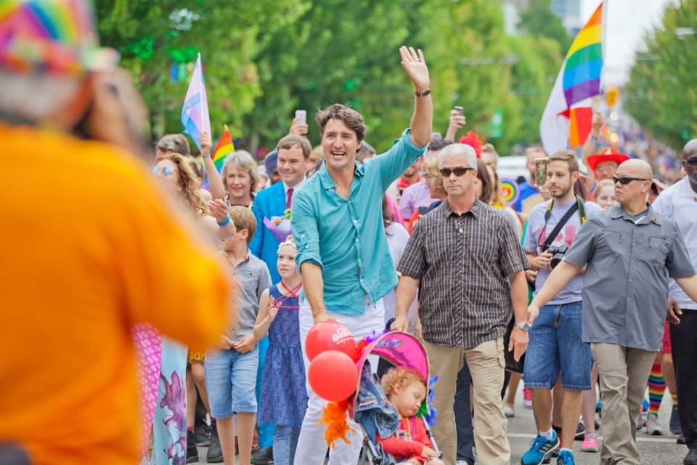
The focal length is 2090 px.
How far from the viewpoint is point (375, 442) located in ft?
35.1

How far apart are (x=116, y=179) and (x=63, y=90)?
23 centimetres

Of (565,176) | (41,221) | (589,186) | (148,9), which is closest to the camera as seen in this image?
(41,221)

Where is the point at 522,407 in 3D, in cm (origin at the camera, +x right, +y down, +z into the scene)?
(177, 179, 2130)

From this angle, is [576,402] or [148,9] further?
[148,9]

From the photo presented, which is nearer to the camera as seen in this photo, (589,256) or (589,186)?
(589,256)

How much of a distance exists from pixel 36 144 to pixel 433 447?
7021 millimetres

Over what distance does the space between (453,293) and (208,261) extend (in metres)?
8.79

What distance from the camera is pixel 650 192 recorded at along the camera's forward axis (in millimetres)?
19781

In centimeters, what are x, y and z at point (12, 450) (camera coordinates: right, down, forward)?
(-71, 46, 445)

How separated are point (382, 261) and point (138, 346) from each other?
1.59m

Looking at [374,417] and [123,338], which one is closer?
[123,338]

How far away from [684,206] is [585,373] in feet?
5.10

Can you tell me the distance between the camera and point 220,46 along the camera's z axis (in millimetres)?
41156

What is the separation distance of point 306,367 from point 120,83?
8.43 metres

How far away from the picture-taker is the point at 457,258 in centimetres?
1355

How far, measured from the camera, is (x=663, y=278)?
14500mm

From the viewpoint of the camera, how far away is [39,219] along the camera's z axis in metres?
4.41

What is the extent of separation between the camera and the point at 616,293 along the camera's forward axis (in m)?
14.4

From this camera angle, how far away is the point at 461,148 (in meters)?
13.7

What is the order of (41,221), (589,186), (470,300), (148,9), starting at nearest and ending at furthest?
(41,221)
(470,300)
(589,186)
(148,9)

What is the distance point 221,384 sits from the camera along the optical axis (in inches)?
567

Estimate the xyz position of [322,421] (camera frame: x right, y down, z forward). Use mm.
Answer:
(-132, 966, 10719)
